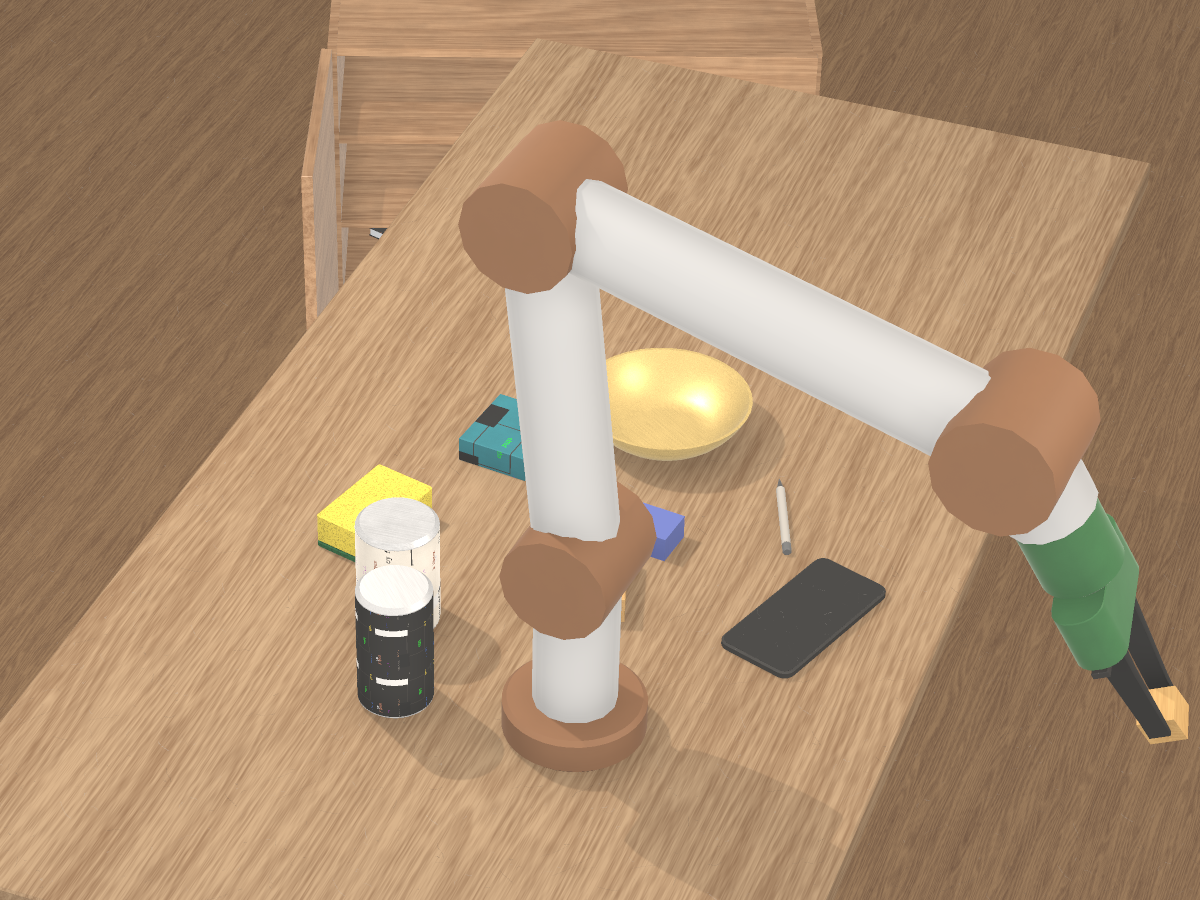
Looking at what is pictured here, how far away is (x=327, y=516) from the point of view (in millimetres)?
2943

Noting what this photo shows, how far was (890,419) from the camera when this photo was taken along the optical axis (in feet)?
7.65

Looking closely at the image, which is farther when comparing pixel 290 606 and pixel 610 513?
pixel 290 606

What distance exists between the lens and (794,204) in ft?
11.35

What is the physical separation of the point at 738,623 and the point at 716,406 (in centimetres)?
32.1

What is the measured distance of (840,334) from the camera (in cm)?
234.6

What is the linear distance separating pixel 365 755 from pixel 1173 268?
2.62 m

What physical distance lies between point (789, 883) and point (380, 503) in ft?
1.66

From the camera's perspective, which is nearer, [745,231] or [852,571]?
[852,571]

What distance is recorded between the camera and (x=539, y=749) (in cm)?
272.0

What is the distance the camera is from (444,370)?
319.6 centimetres

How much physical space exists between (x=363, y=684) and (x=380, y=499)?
250 millimetres

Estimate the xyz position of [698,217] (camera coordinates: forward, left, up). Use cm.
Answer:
(343.3, -10.4, 24.6)

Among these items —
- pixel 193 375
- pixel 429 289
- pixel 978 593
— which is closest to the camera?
pixel 429 289

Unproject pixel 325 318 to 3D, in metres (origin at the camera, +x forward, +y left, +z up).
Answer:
(3.264, 0.276, 0.132)

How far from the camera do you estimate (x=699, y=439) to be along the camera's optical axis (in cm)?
310.8

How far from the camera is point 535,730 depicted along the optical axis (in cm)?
271.9
